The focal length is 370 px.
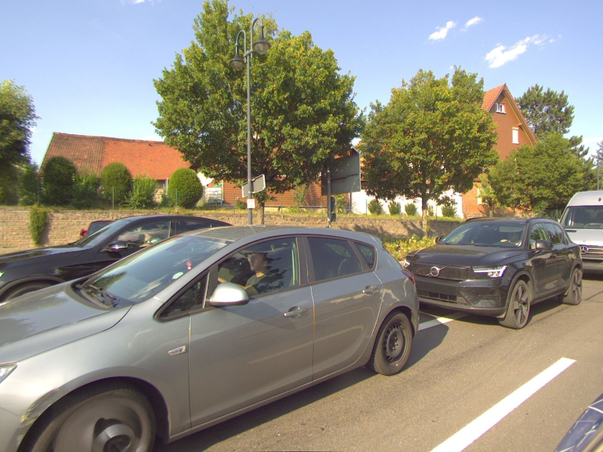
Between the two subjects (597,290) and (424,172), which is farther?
(424,172)

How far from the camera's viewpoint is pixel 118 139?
41.4 meters

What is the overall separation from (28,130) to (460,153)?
76.6 ft

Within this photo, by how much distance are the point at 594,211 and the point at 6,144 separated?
24.7 metres

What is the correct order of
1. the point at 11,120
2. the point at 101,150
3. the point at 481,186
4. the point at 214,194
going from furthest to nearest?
the point at 101,150 → the point at 481,186 → the point at 214,194 → the point at 11,120

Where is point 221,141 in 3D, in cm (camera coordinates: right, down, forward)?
(-270, -273, 1257)

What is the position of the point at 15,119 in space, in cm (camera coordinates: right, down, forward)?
(-1505, -539, 1956)

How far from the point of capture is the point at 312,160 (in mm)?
12362

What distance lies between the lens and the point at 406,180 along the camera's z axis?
59.0ft

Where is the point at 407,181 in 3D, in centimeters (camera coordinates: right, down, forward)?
(514, -207, 1803)

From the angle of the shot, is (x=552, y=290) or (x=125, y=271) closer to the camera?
(x=125, y=271)

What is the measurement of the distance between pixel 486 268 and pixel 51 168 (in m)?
21.8

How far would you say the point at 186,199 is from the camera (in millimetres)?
22504

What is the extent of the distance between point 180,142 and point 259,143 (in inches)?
111

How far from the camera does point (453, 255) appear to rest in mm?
5629

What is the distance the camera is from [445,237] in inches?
277

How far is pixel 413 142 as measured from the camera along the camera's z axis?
18073 millimetres

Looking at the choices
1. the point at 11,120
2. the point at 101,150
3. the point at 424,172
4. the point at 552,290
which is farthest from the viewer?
the point at 101,150

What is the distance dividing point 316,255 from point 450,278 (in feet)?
10.2

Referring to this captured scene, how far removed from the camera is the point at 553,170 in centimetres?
2279

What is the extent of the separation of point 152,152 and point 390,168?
30536mm

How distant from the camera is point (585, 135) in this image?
37822mm

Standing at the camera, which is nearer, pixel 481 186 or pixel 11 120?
pixel 11 120
